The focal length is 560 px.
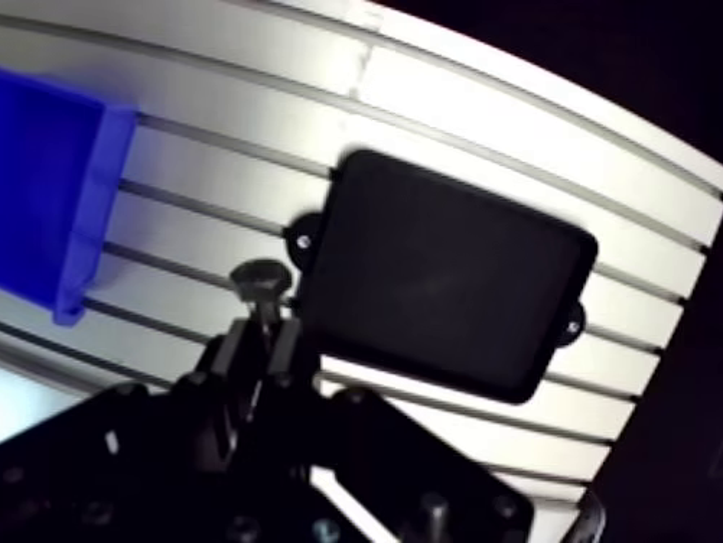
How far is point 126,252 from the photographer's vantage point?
15.54 inches

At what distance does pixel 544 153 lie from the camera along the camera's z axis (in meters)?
0.385

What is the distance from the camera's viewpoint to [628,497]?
174.1 centimetres

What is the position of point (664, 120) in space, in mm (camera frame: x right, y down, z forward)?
(834, -422, 1322)

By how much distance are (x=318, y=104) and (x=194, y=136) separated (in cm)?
9.1

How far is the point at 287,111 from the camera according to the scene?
1.206ft

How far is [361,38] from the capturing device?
14.14 inches

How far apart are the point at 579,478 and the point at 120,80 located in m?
0.530

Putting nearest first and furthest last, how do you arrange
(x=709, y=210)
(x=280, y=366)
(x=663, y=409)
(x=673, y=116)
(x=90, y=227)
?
(x=280, y=366)
(x=90, y=227)
(x=709, y=210)
(x=673, y=116)
(x=663, y=409)

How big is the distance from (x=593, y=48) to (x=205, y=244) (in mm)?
1233

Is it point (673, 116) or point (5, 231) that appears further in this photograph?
point (673, 116)

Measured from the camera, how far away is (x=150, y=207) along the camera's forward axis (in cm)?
38.2

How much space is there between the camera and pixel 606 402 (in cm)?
45.7

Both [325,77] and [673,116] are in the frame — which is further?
[673,116]

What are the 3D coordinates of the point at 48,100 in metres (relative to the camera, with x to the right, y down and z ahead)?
(-0.231, -0.128, 0.348)

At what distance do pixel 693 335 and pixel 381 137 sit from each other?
162.6 cm

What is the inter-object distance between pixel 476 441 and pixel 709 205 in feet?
0.951

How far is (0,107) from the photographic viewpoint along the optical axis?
310 mm

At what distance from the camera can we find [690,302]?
152.6cm

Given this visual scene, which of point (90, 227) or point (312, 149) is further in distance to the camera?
point (312, 149)

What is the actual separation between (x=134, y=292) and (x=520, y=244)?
0.964ft

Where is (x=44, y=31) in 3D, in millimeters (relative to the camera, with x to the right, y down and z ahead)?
(-238, -182, 337)

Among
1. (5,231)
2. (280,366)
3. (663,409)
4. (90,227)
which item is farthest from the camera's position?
(663,409)
